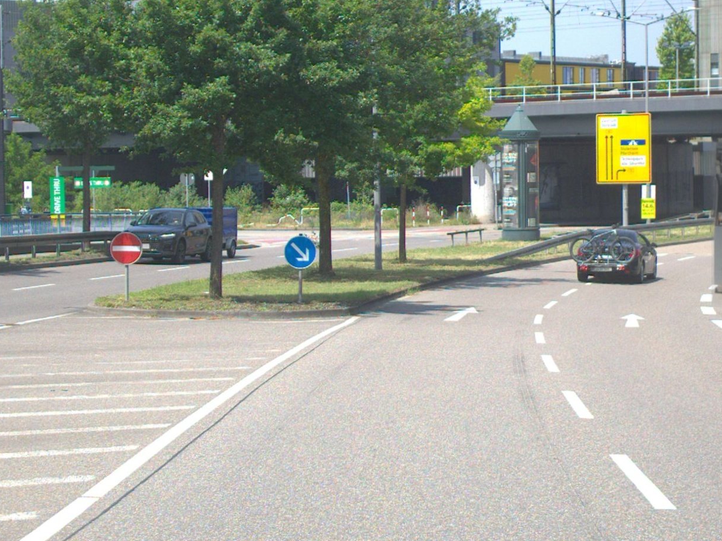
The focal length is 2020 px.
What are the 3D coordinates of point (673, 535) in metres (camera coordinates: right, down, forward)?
(1.63, 1.38, 10.51)

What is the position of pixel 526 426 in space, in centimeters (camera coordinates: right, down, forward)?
(136, 128, 1665)

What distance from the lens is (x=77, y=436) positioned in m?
15.1

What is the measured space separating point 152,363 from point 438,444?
8.70m

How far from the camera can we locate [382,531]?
10550 mm

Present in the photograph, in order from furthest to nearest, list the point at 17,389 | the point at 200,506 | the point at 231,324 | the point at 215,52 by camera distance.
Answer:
the point at 215,52
the point at 231,324
the point at 17,389
the point at 200,506

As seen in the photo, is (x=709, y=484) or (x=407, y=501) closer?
(x=407, y=501)

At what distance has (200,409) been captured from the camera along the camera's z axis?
57.6ft

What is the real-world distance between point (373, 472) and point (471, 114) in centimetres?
4616

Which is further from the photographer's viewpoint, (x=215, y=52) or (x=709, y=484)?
(x=215, y=52)

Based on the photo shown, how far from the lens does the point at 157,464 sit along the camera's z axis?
1343 cm

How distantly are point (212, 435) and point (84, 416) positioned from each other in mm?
1693

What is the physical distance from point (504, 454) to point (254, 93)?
24.0 m

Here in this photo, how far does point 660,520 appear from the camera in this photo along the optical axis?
1120cm

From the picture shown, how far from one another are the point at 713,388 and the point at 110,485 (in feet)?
34.7

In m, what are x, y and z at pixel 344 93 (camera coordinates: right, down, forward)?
(-0.30, -3.17, 36.49)

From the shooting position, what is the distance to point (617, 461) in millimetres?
14221

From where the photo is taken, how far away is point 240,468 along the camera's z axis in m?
13.3

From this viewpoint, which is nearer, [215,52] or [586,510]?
[586,510]

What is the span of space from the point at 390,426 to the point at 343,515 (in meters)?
5.22

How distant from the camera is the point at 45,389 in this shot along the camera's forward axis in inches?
761

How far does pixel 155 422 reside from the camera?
16.3 metres

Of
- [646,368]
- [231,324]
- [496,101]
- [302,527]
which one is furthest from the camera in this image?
[496,101]
